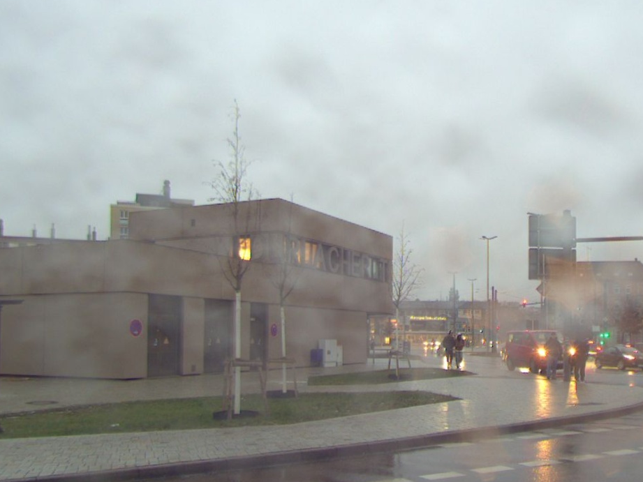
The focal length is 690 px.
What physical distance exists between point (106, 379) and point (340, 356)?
15.7 metres

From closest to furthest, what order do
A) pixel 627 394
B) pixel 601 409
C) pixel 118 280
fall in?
pixel 601 409, pixel 627 394, pixel 118 280

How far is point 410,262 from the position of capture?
2626cm

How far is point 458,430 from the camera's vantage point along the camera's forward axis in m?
9.94

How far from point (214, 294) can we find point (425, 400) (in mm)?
14587

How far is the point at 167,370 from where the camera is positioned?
2528cm

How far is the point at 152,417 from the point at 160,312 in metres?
10.9

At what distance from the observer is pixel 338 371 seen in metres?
27.5

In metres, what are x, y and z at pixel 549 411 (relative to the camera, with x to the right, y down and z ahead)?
(4.07, 2.91, 11.73)

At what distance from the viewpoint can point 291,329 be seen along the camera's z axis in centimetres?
3231

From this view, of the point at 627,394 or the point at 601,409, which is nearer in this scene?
the point at 601,409

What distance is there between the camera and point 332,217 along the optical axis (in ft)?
120

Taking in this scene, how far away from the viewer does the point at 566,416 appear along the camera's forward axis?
38.8 ft

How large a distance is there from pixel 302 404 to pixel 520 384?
280 inches

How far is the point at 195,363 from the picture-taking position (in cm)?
2641

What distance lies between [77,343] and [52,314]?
6.23ft

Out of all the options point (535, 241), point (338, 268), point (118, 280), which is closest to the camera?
point (118, 280)

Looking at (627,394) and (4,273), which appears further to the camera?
(4,273)

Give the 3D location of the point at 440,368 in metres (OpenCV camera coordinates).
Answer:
(4.87, 5.03, 27.64)

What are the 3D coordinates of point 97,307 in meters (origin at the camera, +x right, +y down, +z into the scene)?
(-7.53, 2.22, 23.90)

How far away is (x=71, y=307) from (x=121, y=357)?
2.84m

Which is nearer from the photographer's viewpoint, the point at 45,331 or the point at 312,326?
the point at 45,331

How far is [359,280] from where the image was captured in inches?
1542
